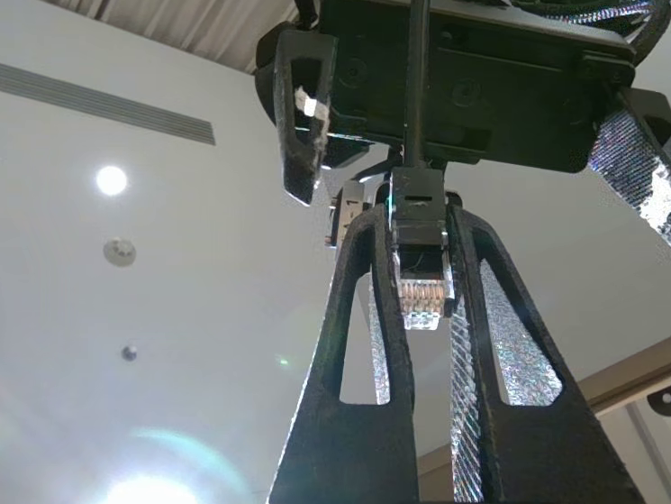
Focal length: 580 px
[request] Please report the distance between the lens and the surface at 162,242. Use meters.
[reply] 2.00 m
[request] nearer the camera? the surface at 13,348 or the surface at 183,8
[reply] the surface at 13,348
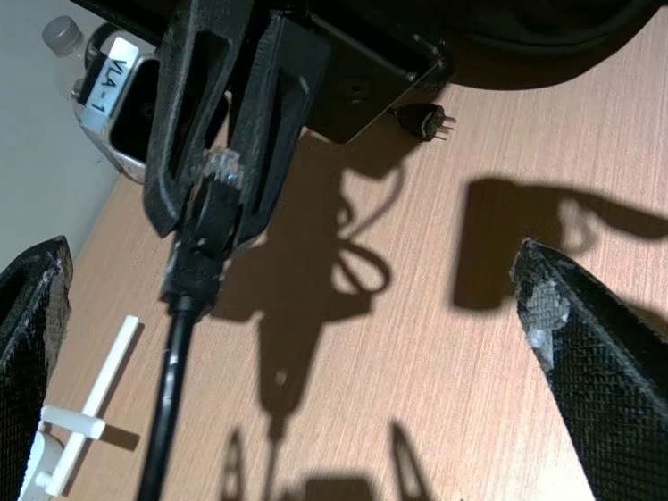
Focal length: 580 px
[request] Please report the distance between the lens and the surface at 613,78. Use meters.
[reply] 0.53 m
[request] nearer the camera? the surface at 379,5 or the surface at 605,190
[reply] the surface at 379,5
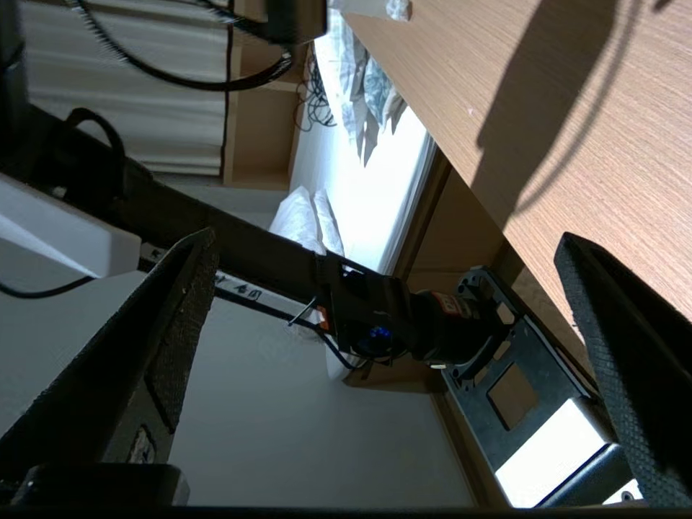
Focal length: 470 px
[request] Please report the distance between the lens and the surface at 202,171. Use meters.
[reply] 2.35 m
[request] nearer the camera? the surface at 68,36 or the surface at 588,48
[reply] the surface at 588,48
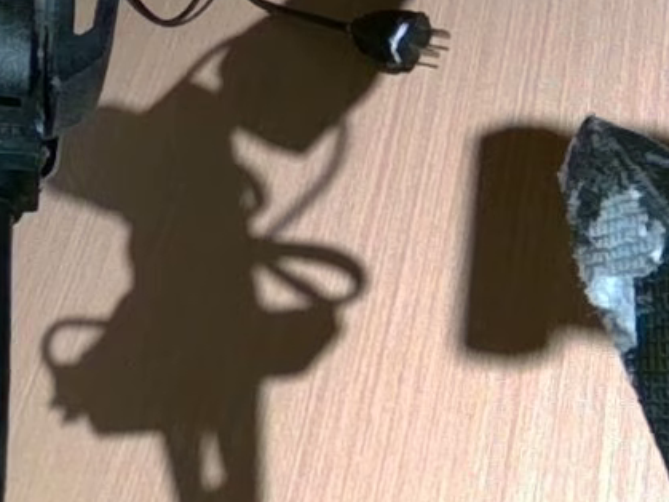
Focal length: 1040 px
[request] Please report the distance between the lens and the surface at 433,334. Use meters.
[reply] 0.50 m
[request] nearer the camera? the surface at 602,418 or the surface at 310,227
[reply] the surface at 602,418
